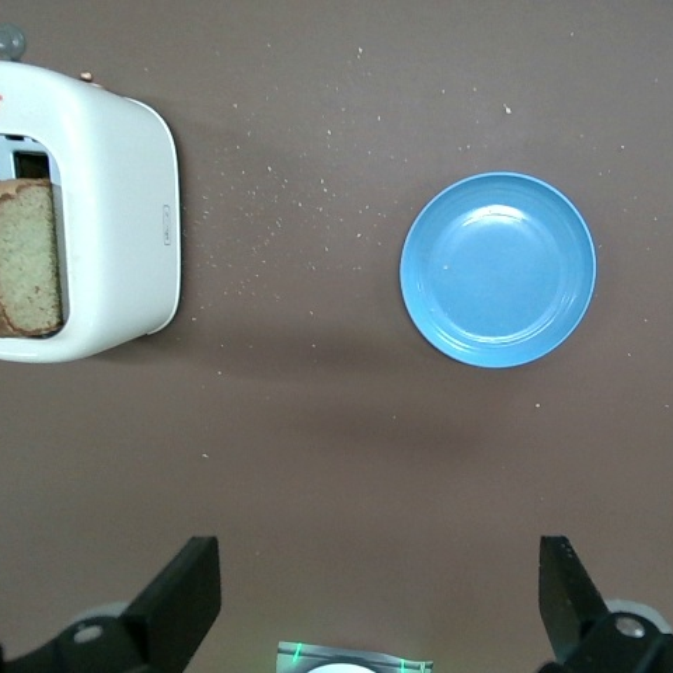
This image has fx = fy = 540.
If an object sitting exactly at the photo's centre swapped places with the blue plate at (499, 248), which way would that object move, left or right?
Options: left | right
right
Suppose a sheet of paper hides the photo's left half. Would most of the white toaster be hidden?
Options: no | yes
yes
After the wrist spins the camera 360 degrees about its viewing axis, where does the blue plate at (499, 248) appear, right or left?
Options: left | right
right
